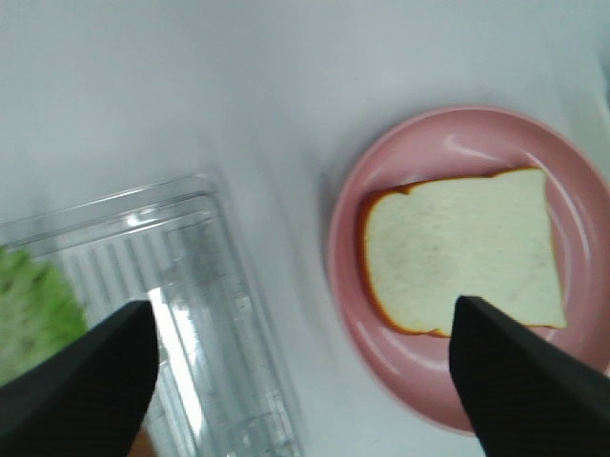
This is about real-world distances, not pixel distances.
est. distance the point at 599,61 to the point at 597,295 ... 17.4 centimeters
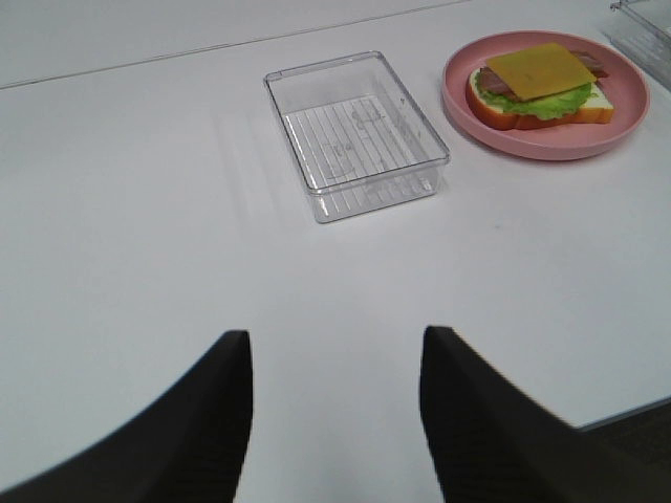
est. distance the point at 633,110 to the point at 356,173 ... 28.9 centimeters
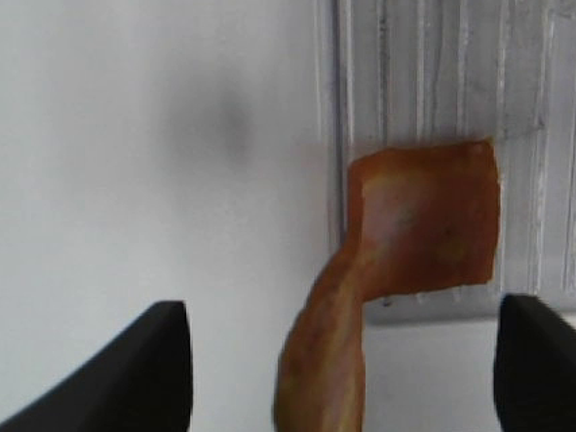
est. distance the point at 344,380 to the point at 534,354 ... 3.5 centimeters
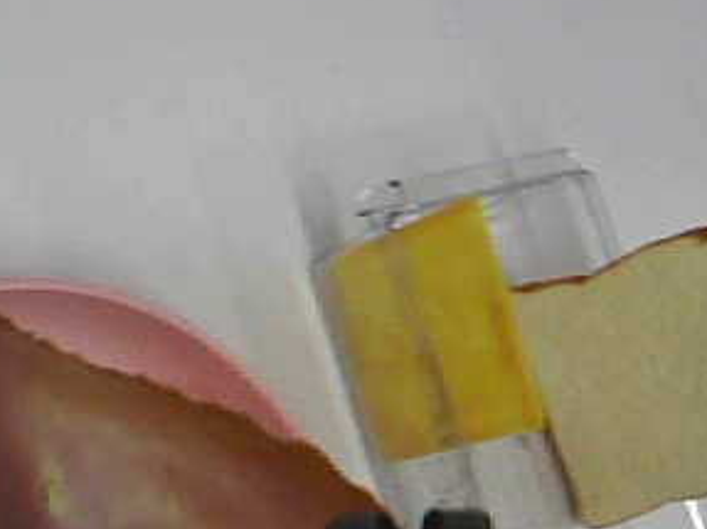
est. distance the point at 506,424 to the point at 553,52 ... 27.0 centimeters
